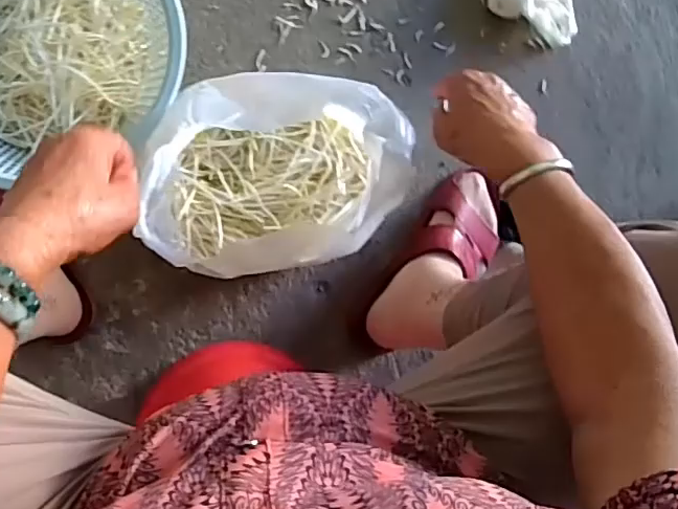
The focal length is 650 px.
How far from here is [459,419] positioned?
0.422 m

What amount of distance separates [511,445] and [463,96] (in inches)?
10.45

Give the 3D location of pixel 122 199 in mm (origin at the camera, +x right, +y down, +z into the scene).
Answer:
(-126, -33, 359)

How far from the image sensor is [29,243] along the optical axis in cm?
30.6

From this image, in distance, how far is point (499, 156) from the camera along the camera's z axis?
464 millimetres

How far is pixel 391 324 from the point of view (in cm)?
70.9

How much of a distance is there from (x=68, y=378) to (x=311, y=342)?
0.957ft

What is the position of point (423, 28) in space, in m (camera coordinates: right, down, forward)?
(0.117, -0.273, 0.763)

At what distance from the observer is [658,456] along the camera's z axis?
29.4 centimetres

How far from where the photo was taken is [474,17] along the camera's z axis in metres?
0.785

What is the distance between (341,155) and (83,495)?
44.5 centimetres

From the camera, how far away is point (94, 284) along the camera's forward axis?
2.237ft

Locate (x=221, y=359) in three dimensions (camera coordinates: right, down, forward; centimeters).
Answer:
(-12.6, 11.5, 68.7)

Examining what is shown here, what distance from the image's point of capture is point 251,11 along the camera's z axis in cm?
69.8

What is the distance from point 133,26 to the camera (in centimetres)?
63.7
